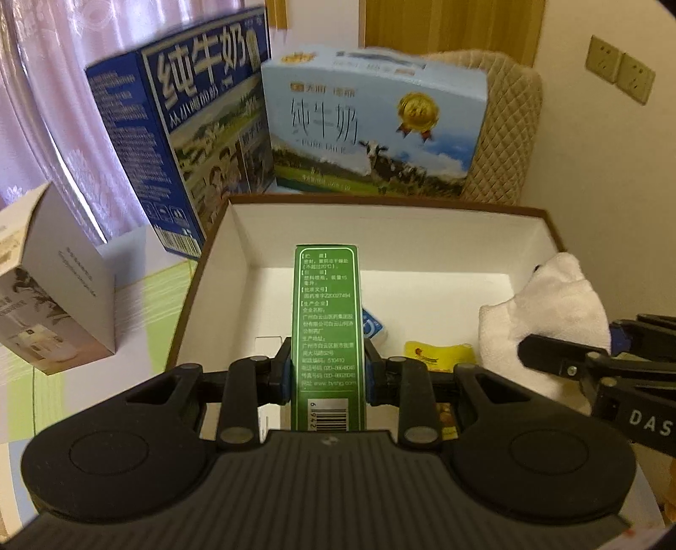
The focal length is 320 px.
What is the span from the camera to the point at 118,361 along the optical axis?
305 mm

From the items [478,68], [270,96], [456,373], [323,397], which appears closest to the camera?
[456,373]

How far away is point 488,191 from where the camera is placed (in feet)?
2.256

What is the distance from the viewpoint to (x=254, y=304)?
355mm

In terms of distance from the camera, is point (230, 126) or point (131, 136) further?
point (230, 126)

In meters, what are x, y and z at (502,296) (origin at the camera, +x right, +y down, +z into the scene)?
(0.217, 0.034, 0.354)

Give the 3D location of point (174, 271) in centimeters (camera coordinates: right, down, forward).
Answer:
(-20.8, 0.4, 38.7)

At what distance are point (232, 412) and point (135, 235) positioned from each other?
468 mm

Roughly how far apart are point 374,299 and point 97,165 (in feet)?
4.166

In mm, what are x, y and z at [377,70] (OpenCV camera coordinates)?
(53, -221, 299)

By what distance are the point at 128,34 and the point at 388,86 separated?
1074 mm

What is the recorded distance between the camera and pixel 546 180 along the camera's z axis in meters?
0.675

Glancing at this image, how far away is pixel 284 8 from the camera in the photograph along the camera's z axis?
1.799 ft

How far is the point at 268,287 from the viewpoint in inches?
14.59

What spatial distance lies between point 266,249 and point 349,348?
255 mm

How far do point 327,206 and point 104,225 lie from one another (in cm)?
134.5

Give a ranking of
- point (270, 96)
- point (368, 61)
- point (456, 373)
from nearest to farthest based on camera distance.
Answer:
point (456, 373)
point (368, 61)
point (270, 96)

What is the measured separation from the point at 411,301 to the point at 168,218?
30.3 centimetres

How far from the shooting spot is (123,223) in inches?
48.54

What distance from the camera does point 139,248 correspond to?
414 millimetres

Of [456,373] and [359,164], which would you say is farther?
[359,164]

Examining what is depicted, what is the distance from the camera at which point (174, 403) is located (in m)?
0.068

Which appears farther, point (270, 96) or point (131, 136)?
point (270, 96)
